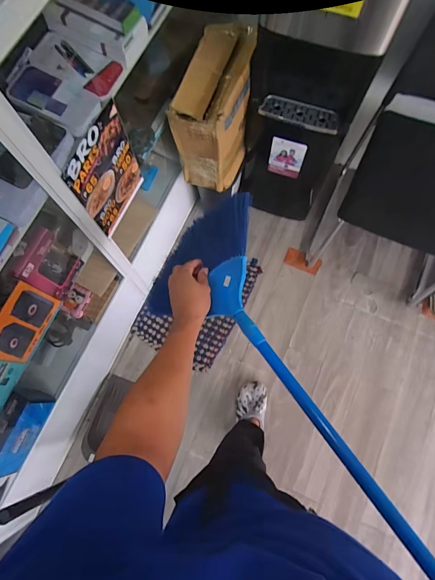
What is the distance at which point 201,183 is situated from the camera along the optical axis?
1159 millimetres

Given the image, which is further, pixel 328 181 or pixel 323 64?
pixel 328 181

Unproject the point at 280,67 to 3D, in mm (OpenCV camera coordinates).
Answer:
(177, -629, 946)

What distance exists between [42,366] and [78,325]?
0.161 metres

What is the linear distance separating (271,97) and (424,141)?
2.366 ft

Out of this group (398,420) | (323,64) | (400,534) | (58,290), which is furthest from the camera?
(398,420)

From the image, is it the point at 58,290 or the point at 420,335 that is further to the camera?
the point at 420,335

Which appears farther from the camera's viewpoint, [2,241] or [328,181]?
[328,181]

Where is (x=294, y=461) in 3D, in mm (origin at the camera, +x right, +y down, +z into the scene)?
(289, 643, 1256)

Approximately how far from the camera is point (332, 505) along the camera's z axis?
46.11 inches

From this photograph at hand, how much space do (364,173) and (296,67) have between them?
2.309ft

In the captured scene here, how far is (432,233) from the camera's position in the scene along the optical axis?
139.4 cm

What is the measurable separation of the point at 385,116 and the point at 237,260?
1.143 m

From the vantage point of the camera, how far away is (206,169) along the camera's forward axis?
108.8 cm

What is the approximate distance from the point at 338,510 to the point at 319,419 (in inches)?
35.98

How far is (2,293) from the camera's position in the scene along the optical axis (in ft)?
2.106

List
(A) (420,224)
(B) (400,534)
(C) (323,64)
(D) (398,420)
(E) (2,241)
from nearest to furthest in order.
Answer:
(B) (400,534) < (E) (2,241) < (C) (323,64) < (D) (398,420) < (A) (420,224)

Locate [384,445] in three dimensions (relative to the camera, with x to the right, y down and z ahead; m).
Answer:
(0.629, 0.589, 1.261)

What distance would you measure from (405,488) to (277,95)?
1.403 metres

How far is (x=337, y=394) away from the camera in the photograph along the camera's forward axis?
4.287 ft

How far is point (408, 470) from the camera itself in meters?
1.232

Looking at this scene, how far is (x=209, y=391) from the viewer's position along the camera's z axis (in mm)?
1326

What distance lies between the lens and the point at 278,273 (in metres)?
1.429
